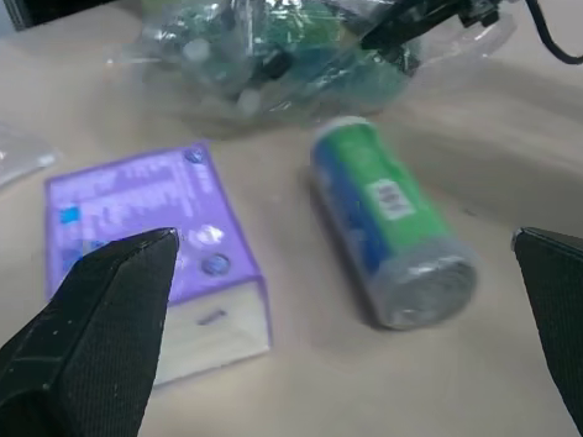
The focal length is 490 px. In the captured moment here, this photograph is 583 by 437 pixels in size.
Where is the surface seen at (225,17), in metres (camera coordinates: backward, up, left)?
(-0.366, 0.151, 0.049)

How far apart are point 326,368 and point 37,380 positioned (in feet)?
0.659

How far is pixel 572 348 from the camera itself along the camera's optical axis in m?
0.081

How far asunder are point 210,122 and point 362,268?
0.236 m

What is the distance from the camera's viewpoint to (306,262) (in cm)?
29.8

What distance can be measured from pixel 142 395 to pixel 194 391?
0.554 ft

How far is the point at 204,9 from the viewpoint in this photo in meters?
0.374

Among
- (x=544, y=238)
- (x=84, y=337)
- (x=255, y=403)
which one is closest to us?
(x=84, y=337)

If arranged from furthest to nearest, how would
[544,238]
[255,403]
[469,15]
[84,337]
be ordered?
[469,15]
[255,403]
[544,238]
[84,337]

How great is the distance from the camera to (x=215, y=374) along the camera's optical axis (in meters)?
0.245

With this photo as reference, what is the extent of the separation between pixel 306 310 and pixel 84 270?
0.671ft

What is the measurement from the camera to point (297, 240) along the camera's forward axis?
31.3cm

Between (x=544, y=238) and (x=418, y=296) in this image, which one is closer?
(x=544, y=238)

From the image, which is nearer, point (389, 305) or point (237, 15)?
point (389, 305)

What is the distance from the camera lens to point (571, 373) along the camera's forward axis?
8.2 cm

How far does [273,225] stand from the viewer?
1.069 feet

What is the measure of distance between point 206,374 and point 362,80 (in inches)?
9.95

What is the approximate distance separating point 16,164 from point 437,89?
1.203ft

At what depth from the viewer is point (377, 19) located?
0.351 metres

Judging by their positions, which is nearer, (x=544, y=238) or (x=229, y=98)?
(x=544, y=238)

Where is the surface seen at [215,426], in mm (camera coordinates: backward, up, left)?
(-224, -96, 35)

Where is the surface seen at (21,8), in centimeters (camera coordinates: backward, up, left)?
(-76.9, 33.3, 42.5)

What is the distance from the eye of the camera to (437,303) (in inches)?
9.85
